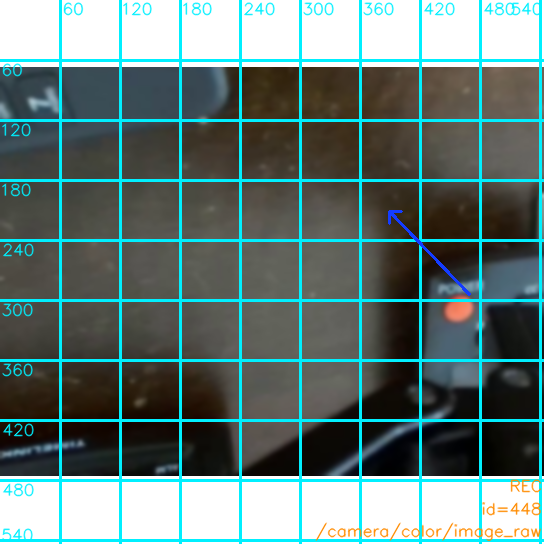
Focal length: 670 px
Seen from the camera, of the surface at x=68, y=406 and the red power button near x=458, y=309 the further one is the surface at x=68, y=406.
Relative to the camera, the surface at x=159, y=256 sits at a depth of 18.6 cm.
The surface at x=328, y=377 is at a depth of 21.6 cm.
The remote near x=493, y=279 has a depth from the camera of 17.5 cm.
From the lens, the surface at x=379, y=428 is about 10.8 cm away.
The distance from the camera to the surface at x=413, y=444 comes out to 11.1 cm.
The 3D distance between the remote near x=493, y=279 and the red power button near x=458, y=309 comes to 1.3 cm.
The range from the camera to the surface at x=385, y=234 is 19.2 cm.
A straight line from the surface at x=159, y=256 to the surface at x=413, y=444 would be 9.8 cm long.
